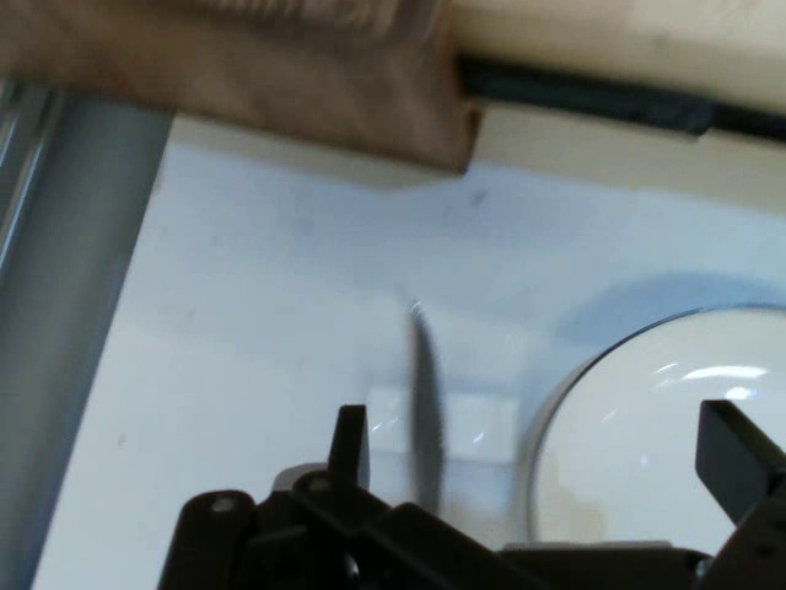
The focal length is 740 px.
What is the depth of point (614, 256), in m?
0.368
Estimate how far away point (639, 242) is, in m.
0.367
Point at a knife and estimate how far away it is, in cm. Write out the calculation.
Pixel: (425, 418)
Endpoints: (410, 409), (442, 409)
Apparent size = 442 − 410 = 32 px
Physical size ≈ 1.5 cm
Distance = focal length × physical size / apparent size = 740 × 1.5 / 32 = 34.7 cm
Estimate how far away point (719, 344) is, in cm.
33.6
